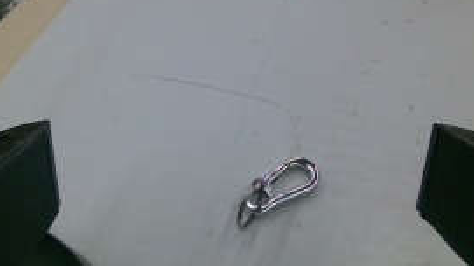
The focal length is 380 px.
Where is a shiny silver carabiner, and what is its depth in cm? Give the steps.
Pixel: (259, 202)
Edges: (239, 209), (315, 167)
Apparent span = √((315 - 239)² + (209 - 167)²) = 87 px
Actual span ≈ 5.3 cm
Depth = focal length · actual span / apparent span = 380 · 5.3 / 87 = 23.1 cm
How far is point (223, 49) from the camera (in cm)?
30.1
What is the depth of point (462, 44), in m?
0.271
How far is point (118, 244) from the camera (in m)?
0.219
